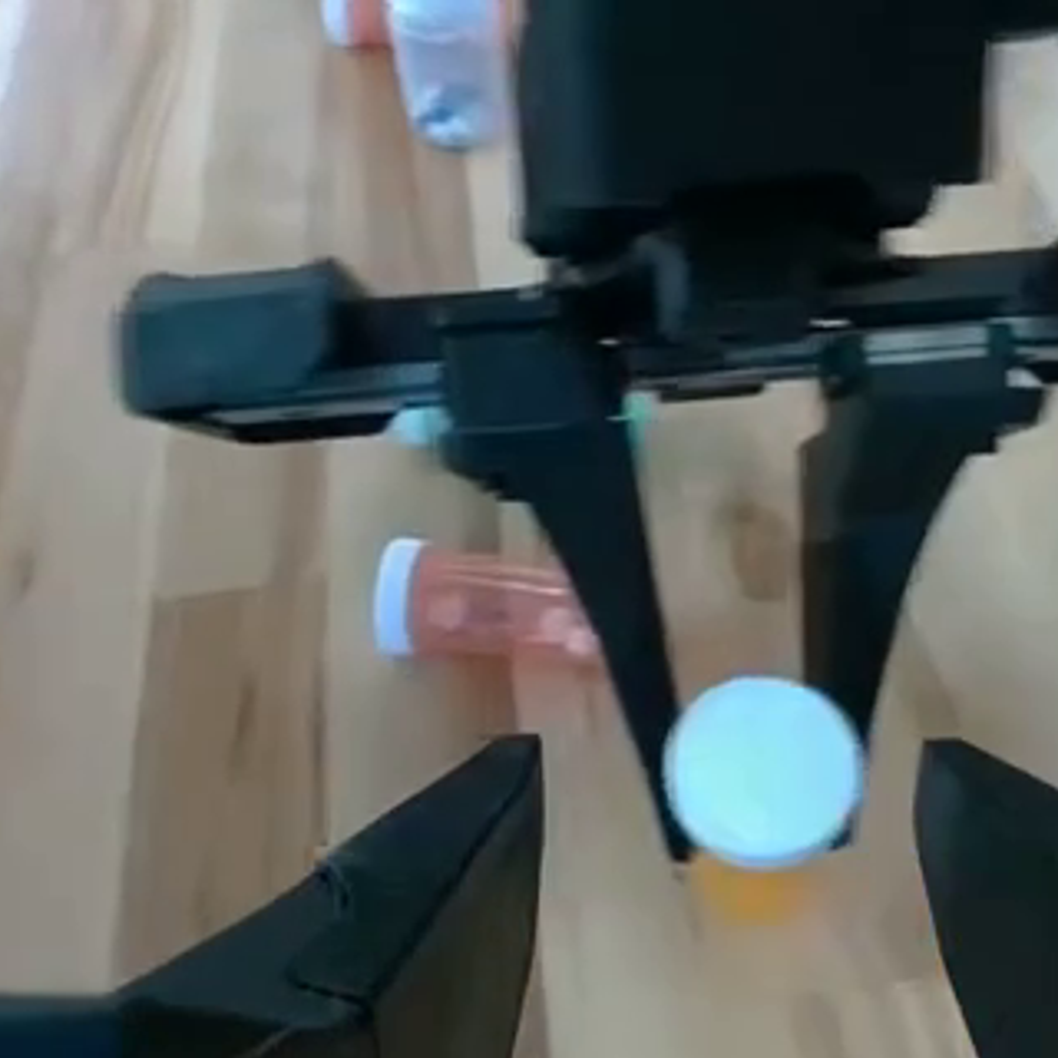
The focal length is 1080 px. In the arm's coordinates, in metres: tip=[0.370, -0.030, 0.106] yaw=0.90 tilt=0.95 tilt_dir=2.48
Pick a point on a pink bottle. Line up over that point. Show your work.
Pink bottle: at (464, 606)
Where the gripper would land: (721, 1051)
Gap right in the picture ≈ -0.059 m
Gap up in the picture ≈ 0.101 m
Picture right, in the arm's axes = (cos(yaw), sin(yaw)) = (cos(0.90), sin(0.90)) = (0.622, 0.783)
Picture up, in the arm's axes = (-sin(yaw), cos(yaw)) = (-0.783, 0.622)
Move = gap right × picture right + gap up × picture up = -0.059 × (0.622, 0.783) + 0.101 × (-0.783, 0.622) = (-0.116, 0.017) m
Goal = tip + move = (0.370, -0.030) + (-0.116, 0.017) = (0.254, -0.013) m
Distance to move = √((-0.116)² + 0.017²) = 0.117 m
Lined up before the move (within 0.02 m)? 0.117 ≥ 0.02, so no
